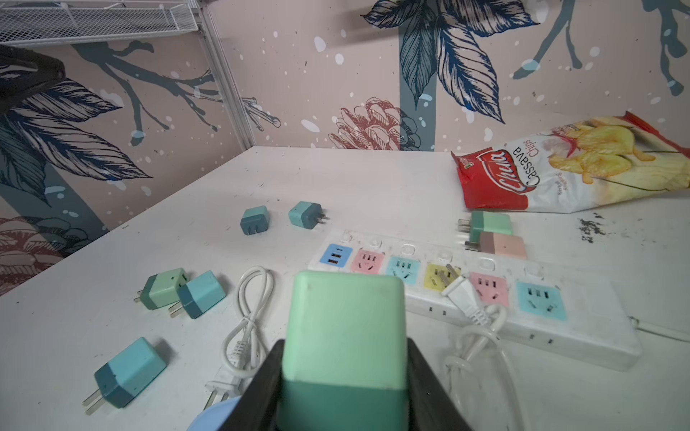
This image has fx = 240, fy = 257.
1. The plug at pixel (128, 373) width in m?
0.045 m
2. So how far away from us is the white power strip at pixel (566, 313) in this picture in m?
0.208 m
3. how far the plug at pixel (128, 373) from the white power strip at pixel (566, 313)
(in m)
0.409 m
